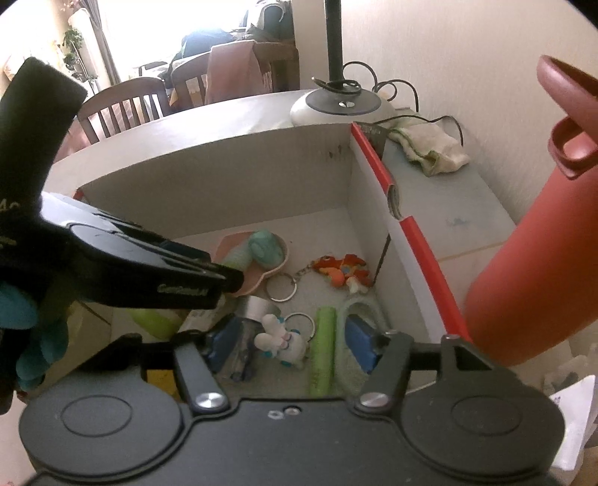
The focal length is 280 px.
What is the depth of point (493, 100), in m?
0.295
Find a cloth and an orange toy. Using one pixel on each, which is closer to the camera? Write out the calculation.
Cloth: pixel (235, 76), depth: about 80.5 cm
Orange toy: pixel (343, 272), depth: about 24.3 cm
Comparison: 24.3 < 80.5
Closer: orange toy
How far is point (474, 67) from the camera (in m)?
0.302
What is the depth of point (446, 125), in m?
0.430
